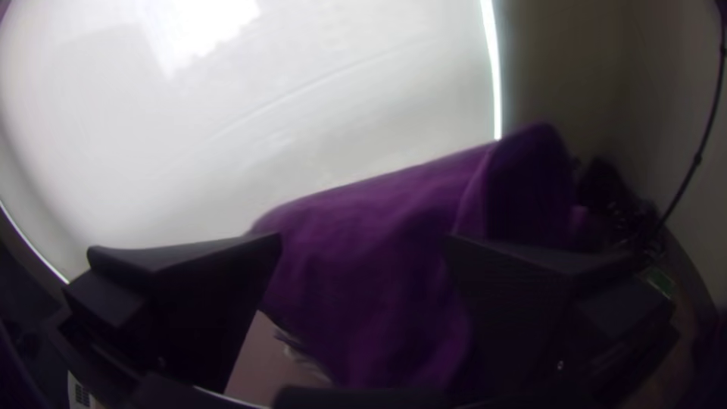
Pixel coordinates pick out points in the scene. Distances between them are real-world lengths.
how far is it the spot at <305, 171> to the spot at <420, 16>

Straight line: 0.411m.

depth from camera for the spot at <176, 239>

Around 0.554m.

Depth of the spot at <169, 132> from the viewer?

I'd say 0.422m.

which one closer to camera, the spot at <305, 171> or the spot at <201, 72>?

I'd say the spot at <201, 72>.

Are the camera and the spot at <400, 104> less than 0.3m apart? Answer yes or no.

no

